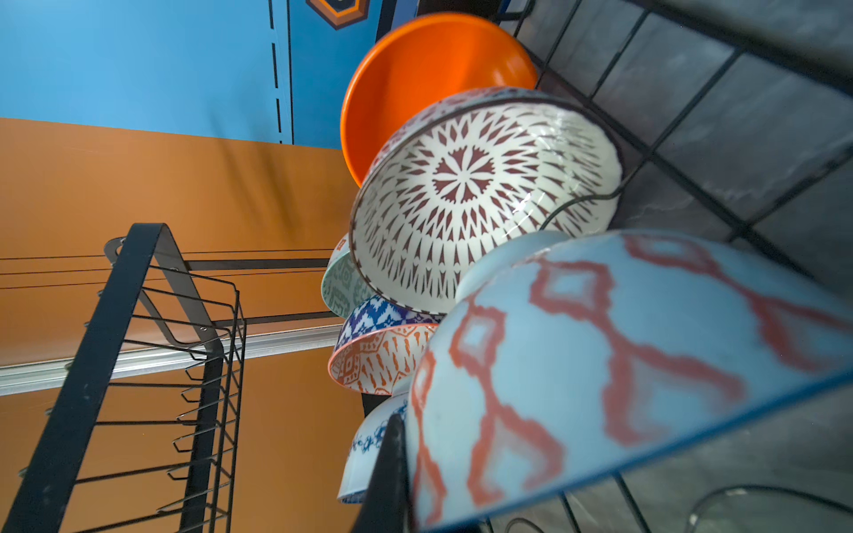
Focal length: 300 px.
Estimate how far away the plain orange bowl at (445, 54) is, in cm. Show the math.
True span ≈ 9.2 cm
Opposite edges: (341, 128), (507, 34)
Apparent span = √((507 - 341)² + (128 - 34)²) = 191 px
Depth = focal length · true span / apparent span = 300 · 9.2 / 191 = 14.5 cm
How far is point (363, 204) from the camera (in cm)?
12.3
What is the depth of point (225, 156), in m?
0.300
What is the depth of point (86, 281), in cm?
42.5
